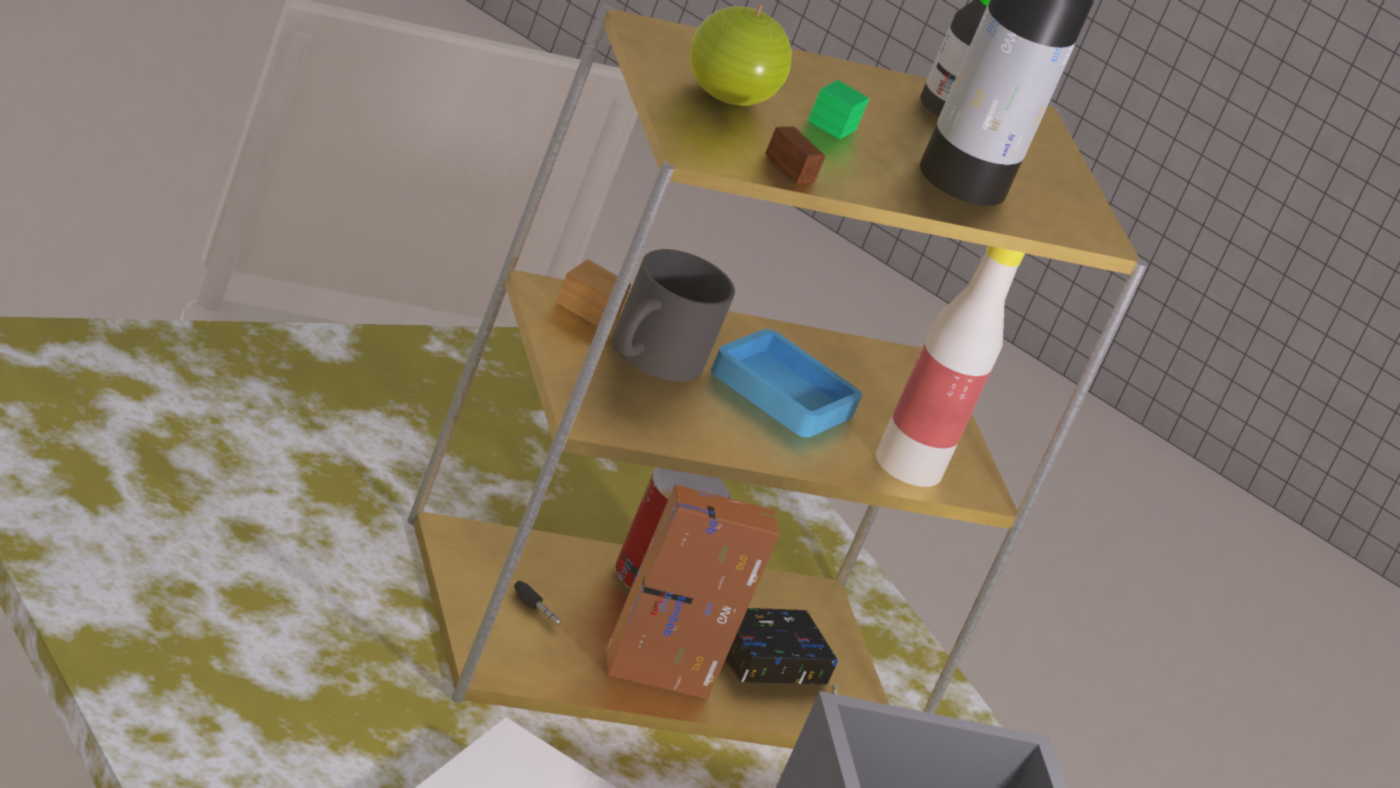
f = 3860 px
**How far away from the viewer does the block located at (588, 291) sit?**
3.27 m

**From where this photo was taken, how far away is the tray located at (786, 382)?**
3.30 m

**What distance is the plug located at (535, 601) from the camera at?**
3.36 m

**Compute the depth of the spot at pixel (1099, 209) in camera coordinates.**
3.19 m

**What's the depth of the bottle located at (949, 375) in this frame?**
3.18 m

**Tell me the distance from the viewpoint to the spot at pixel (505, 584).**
3.17 m

